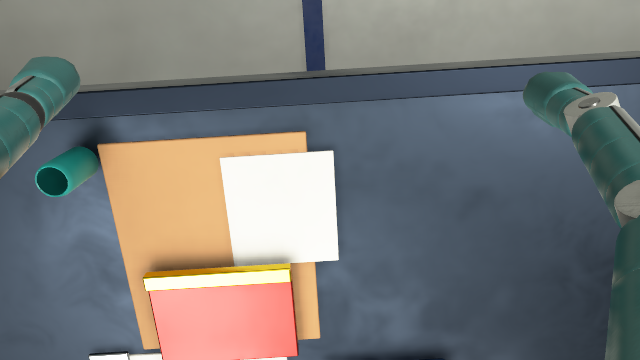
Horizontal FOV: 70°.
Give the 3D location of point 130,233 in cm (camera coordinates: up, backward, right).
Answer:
(-5.5, -47.1, -19.3)

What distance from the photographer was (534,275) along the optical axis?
0.50 meters

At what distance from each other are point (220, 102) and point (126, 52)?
2.998ft

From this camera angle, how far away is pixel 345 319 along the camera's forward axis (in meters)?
0.52

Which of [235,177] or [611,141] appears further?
[235,177]

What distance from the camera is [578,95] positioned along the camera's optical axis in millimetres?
133

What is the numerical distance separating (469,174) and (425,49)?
83.6cm

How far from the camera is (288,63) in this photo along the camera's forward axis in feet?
4.00

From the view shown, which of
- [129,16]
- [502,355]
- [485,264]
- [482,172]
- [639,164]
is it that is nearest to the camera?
[639,164]

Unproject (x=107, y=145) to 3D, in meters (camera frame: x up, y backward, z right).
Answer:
(0.033, -0.439, -0.202)

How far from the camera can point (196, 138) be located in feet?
1.44

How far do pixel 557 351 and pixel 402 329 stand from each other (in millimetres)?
187

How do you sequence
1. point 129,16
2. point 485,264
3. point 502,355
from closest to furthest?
point 485,264 → point 502,355 → point 129,16

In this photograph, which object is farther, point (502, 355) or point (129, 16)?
point (129, 16)

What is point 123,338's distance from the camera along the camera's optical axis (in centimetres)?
51.9

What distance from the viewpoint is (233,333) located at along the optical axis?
49.7 cm

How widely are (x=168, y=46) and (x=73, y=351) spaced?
0.87 meters

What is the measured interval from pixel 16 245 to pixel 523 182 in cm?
52.4

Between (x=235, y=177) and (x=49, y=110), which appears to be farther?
(x=235, y=177)

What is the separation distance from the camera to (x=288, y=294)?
48.3 cm

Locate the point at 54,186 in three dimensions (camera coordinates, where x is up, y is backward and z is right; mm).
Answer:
(-6, -418, -240)

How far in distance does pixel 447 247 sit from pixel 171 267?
292 millimetres

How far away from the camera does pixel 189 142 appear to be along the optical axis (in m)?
0.44
